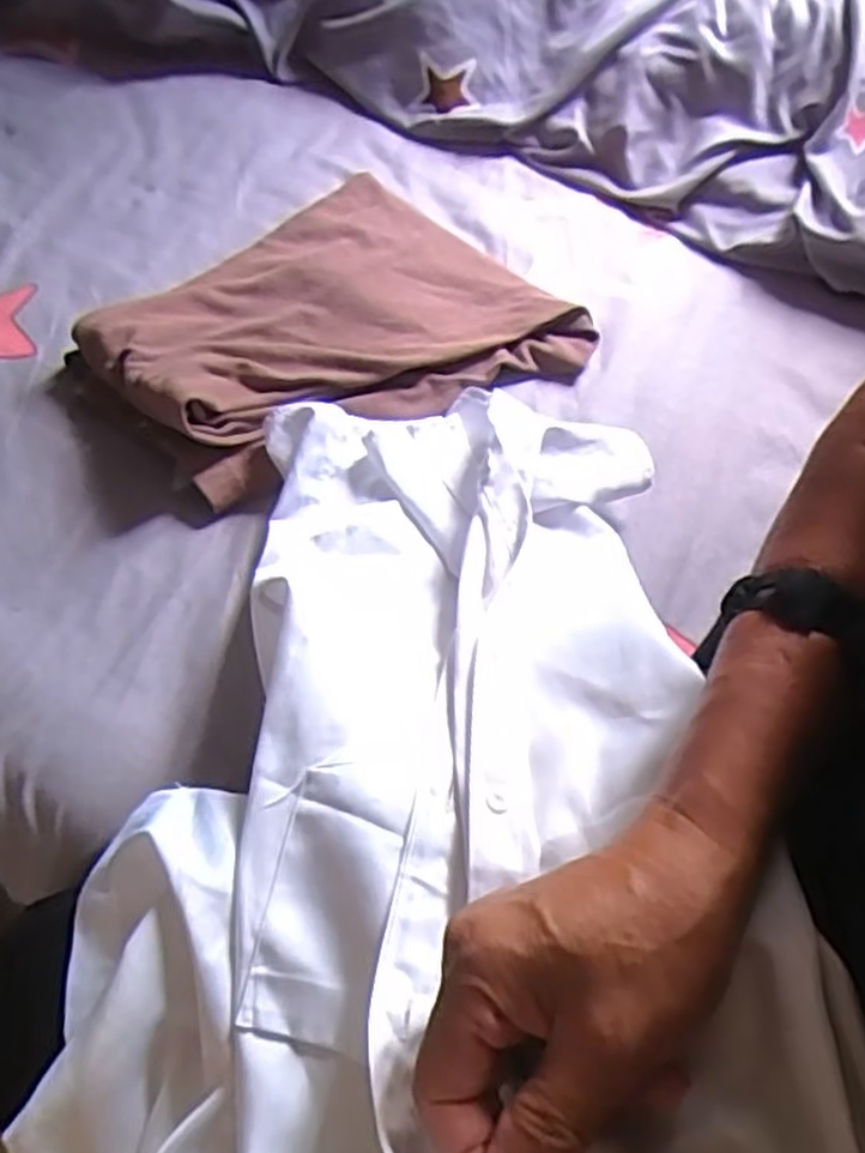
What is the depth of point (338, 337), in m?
0.63
